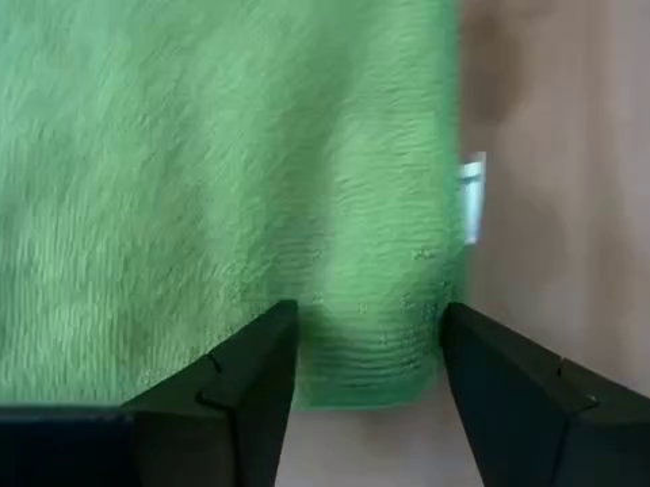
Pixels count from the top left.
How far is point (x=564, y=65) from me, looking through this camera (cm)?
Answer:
Somewhere near 11.9 cm.
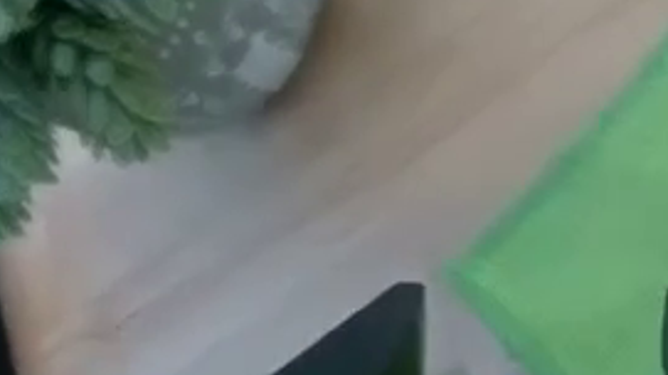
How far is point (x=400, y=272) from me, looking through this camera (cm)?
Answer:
Somewhere near 20.7 cm.
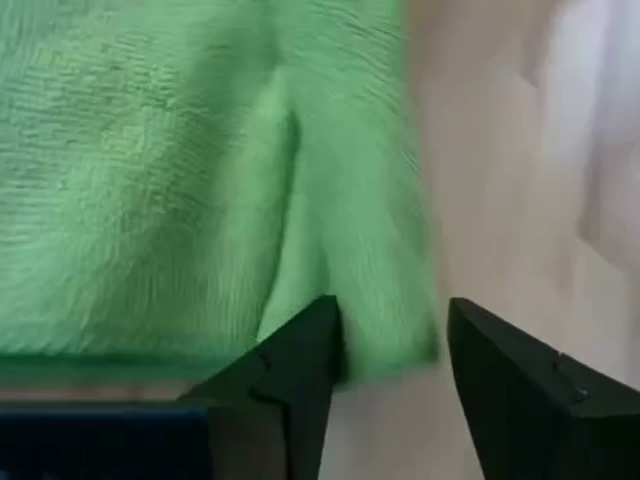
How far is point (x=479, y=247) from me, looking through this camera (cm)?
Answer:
Somewhere near 15.8 cm.
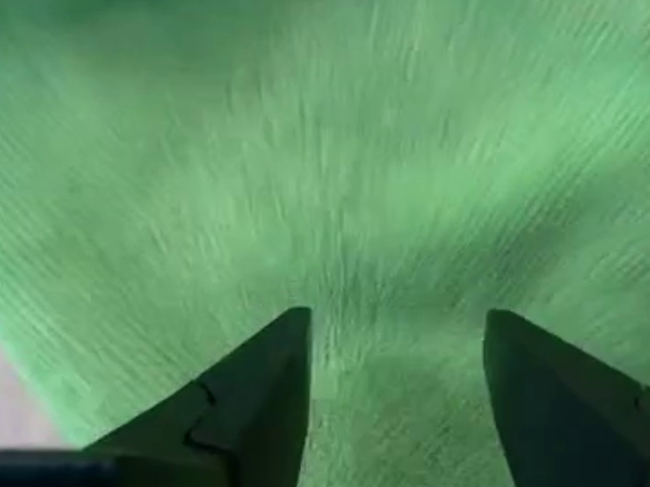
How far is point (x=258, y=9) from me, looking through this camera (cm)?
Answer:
Somewhere near 14.0 cm.
